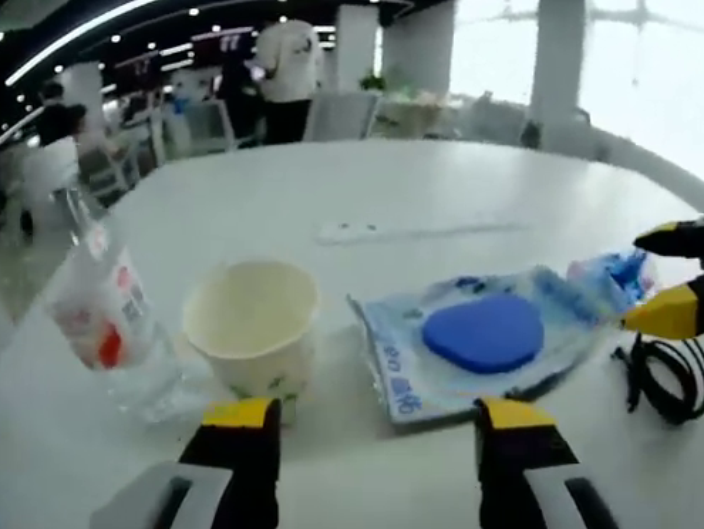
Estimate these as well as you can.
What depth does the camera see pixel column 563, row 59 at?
Roughly 1.76 metres
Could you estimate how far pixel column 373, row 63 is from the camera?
Roughly 4.72 metres
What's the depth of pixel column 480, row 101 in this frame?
Roughly 2.08 metres
